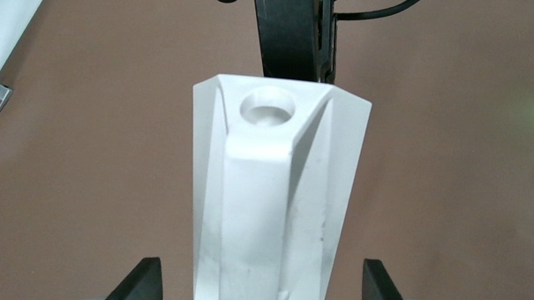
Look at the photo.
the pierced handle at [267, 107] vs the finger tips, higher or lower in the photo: higher
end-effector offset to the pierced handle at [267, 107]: right by 0 inches, up by 3 inches and back by 0 inches
